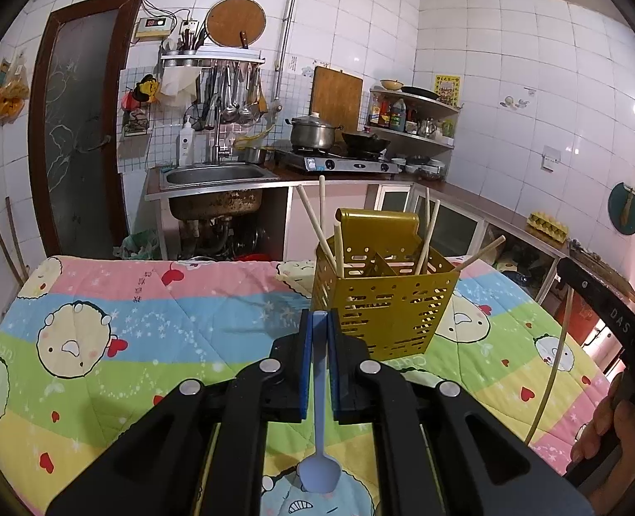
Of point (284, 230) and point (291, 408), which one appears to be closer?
point (291, 408)

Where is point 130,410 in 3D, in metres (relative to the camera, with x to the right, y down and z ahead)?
(-0.189, 0.155, 0.174)

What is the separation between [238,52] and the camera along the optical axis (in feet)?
3.389

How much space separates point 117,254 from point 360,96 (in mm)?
1894

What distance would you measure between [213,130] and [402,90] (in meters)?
1.422

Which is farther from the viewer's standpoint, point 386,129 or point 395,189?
point 386,129

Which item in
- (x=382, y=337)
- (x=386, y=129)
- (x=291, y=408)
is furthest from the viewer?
(x=386, y=129)

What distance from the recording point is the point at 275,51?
116.9 centimetres

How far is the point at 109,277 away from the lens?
0.333 meters

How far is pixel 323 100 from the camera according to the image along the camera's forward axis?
1.502 metres

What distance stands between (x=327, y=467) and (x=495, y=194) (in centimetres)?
204.1

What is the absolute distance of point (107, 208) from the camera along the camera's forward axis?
42.65 inches

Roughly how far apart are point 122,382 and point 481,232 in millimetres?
1553

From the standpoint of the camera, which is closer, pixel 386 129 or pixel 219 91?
pixel 219 91

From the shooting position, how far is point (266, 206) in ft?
4.145

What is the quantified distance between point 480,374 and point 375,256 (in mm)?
220

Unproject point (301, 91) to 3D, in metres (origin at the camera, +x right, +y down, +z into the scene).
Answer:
(-0.107, -1.066, 1.403)

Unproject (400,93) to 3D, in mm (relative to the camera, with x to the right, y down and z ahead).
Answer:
(621, -1223, 1559)

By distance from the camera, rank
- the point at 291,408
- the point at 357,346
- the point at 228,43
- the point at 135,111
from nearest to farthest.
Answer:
the point at 291,408 < the point at 357,346 < the point at 135,111 < the point at 228,43

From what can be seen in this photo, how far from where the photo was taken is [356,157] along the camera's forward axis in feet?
4.844

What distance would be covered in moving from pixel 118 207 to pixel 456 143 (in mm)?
2417

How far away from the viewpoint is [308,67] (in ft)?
4.400

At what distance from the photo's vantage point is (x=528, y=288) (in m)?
1.085
